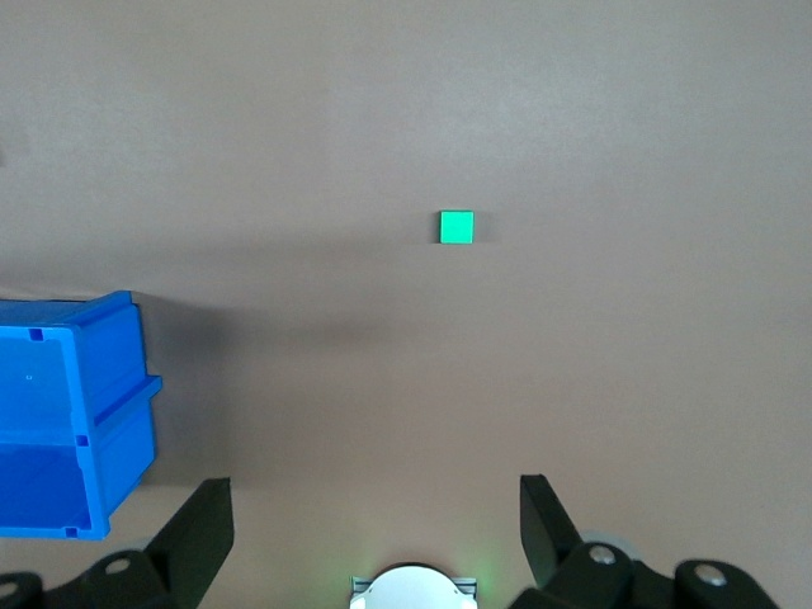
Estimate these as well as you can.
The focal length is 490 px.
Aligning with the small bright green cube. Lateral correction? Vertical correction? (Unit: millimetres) right 67; up 110
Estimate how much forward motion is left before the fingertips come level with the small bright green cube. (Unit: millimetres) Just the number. 414
